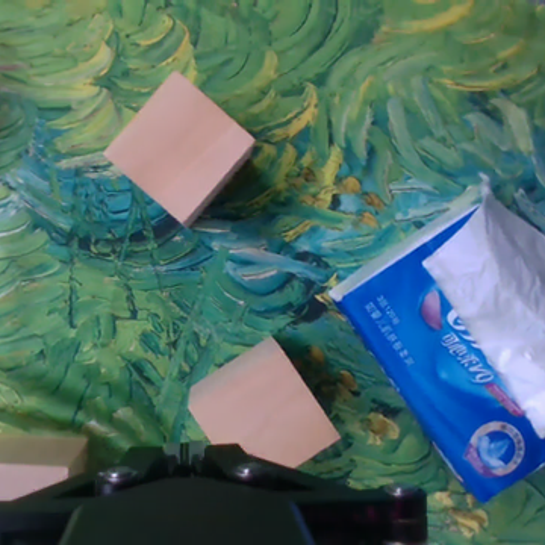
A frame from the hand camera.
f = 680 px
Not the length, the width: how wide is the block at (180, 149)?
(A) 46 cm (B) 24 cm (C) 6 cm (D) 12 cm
C
